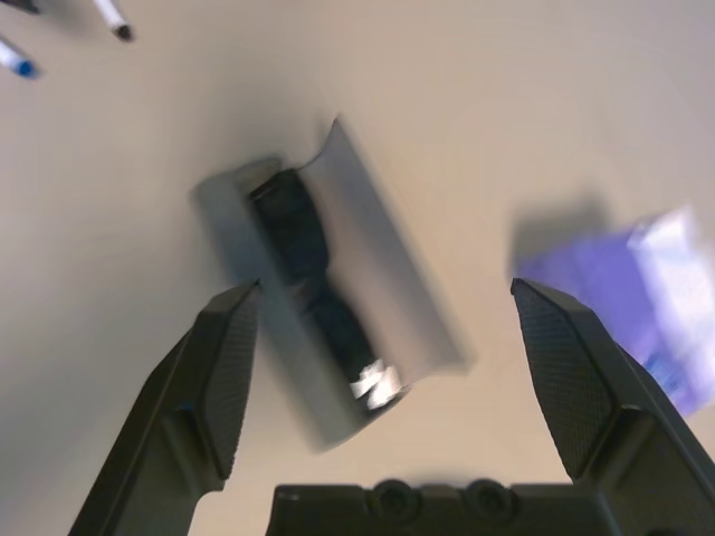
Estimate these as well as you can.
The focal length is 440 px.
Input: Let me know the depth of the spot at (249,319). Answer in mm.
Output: 119
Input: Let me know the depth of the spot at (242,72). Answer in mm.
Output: 293
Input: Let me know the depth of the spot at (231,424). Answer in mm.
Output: 98
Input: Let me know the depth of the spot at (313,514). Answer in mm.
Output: 61
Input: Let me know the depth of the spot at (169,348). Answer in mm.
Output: 235
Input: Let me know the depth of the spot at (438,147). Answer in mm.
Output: 330
